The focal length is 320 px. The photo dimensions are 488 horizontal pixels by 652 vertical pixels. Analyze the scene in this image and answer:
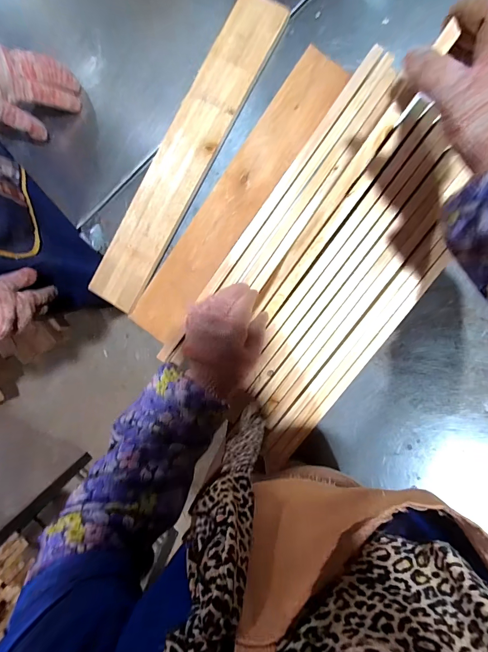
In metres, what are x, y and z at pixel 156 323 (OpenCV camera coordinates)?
(-0.142, -0.003, 0.520)

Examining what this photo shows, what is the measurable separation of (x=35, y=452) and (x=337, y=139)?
1.609 meters

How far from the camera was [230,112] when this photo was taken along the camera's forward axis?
1.517 ft

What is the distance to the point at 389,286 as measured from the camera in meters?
0.435

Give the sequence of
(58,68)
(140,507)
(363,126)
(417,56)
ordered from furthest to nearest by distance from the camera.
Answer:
(58,68)
(363,126)
(140,507)
(417,56)

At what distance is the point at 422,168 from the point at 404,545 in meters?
0.417

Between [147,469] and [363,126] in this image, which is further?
[363,126]

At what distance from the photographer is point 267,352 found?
0.455 metres

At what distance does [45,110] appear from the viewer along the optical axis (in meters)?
0.483

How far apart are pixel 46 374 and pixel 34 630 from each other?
1.262 m

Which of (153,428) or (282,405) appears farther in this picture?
(282,405)

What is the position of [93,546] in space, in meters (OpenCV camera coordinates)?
(-0.134, 0.197, 0.288)

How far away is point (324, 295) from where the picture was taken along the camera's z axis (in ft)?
1.457

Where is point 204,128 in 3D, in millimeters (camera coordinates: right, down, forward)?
(-57, -291, 469)

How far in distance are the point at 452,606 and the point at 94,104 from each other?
2.301ft

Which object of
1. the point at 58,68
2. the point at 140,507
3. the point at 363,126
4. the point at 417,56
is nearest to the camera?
the point at 417,56

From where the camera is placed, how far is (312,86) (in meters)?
0.457

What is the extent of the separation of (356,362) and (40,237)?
0.570m

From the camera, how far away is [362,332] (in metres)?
0.446

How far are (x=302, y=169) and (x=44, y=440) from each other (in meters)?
1.495

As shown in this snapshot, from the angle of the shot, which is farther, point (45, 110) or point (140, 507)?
point (45, 110)

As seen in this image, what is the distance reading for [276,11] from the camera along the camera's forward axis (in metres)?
0.446

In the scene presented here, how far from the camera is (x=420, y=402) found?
527 mm
